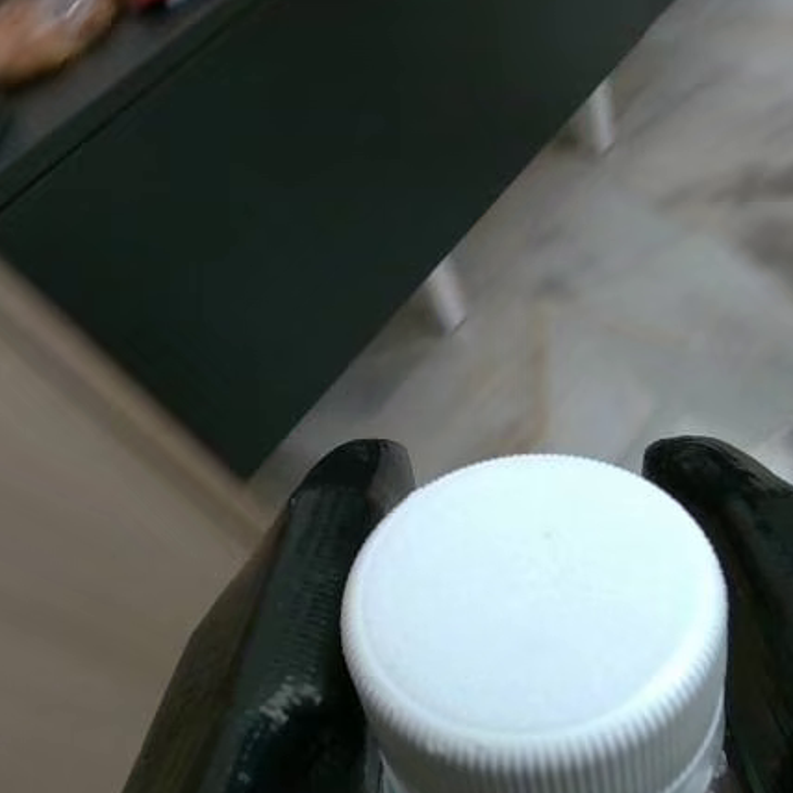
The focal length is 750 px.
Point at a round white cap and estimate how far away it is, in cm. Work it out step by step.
Position in the image: (534, 604)
Edge pixels: (355, 680), (726, 619)
Size in pixels = √((726 − 355)² + (680 − 619)²) = 376 px
Real size ≈ 2.9 cm
Distance = focal length × real size ÷ size in pixels = 750 × 2.9 ÷ 376 = 5.8 cm
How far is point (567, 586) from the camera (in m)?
0.060
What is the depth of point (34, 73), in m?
0.505
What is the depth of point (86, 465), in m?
0.362
